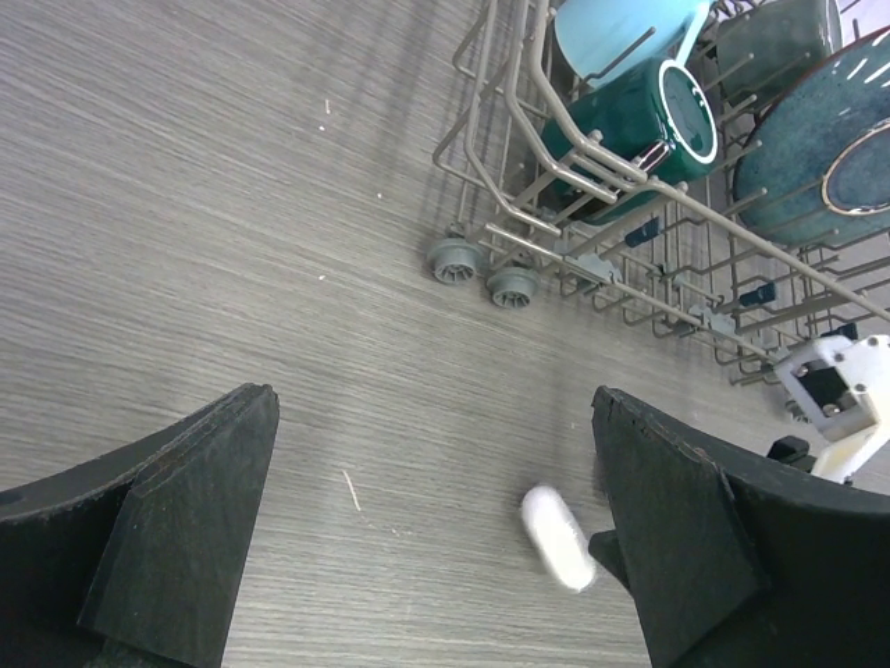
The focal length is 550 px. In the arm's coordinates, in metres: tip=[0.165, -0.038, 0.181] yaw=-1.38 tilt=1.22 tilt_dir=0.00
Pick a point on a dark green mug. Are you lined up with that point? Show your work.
Dark green mug: pixel (654, 105)
Going straight down, the gripper lands at: (287, 452)
Gap right in the picture ≈ 0.165 m
Gap up in the picture ≈ 0.195 m
Picture right, in the arm's axes = (cos(yaw), sin(yaw)) = (cos(-1.38), sin(-1.38)) = (0.190, -0.982)
Picture up, in the arm's axes = (-sin(yaw), cos(yaw)) = (0.982, 0.190)
Move = gap right * picture right + gap up * picture up = 0.165 * (0.190, -0.982) + 0.195 * (0.982, 0.190) = (0.223, -0.125) m
Goal = tip + move = (0.165, -0.038) + (0.223, -0.125) = (0.388, -0.163) m
Length of the move = sqrt(0.223^2 + (-0.125)^2) = 0.256 m
Lined up (within 0.02 m)? 0.256 >= 0.02, so no
